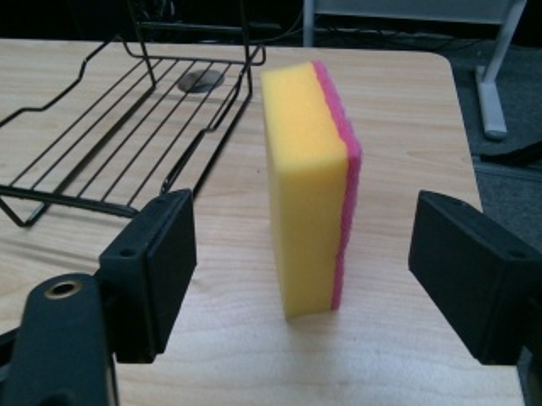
The spot at (331, 38) or the spot at (78, 36), which one's closer? Return JSON. Answer: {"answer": "spot at (78, 36)"}
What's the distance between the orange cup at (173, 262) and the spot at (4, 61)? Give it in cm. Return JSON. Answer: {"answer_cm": null}
am i right that the spot at (95, 286) is further from camera than the spot at (359, 98)
Return JSON. Answer: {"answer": false}
Give a pixel on an upright sponge, and its distance along the optical axis in cm. Return JSON. Answer: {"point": [310, 181], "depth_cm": 12.5}
